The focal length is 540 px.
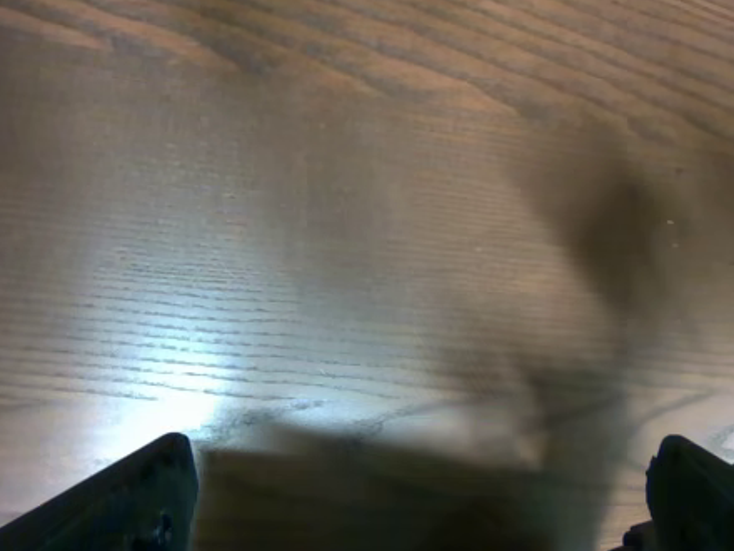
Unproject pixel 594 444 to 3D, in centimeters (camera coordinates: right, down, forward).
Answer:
(16.7, 12.4, 38.3)

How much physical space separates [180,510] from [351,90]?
0.818 ft

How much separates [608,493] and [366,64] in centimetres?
35.0

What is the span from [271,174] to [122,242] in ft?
0.274

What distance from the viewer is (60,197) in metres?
0.282

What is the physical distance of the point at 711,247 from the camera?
370 mm

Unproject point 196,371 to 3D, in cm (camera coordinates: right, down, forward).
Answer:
(-9.5, 5.4, 31.3)

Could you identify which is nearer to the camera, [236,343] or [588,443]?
[236,343]

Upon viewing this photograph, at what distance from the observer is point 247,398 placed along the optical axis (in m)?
0.322

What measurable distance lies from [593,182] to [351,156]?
0.523ft

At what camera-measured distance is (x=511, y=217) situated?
0.333 meters

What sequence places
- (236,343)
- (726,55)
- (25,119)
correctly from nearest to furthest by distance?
1. (25,119)
2. (236,343)
3. (726,55)

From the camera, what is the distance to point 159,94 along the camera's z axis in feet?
0.922

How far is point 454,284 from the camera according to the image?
0.335m

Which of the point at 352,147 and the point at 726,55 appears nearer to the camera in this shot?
the point at 352,147

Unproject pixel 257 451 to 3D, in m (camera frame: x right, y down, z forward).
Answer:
(-0.064, 0.105, 0.330)

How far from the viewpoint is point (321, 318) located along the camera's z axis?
0.322 m

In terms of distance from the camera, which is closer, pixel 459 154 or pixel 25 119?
pixel 25 119

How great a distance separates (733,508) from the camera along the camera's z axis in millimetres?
67

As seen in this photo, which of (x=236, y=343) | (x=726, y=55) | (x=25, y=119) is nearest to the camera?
(x=25, y=119)

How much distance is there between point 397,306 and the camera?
330 mm

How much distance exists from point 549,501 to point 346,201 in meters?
0.264

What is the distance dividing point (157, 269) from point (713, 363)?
0.394 m
